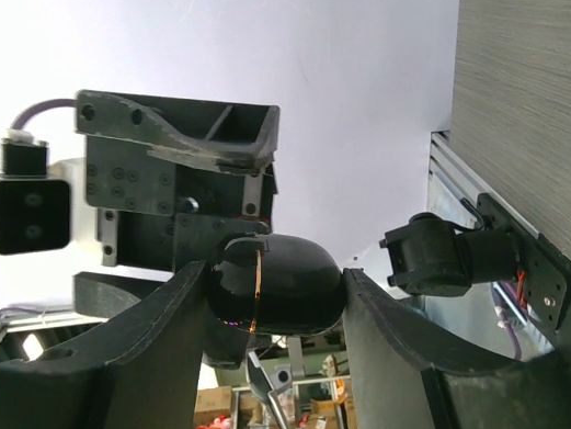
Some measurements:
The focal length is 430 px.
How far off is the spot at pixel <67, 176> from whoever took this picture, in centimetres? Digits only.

24.7

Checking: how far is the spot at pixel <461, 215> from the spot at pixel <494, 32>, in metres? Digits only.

0.263

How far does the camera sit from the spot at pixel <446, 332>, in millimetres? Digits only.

83

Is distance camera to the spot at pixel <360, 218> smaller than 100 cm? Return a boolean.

True

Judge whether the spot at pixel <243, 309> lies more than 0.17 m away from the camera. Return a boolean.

False

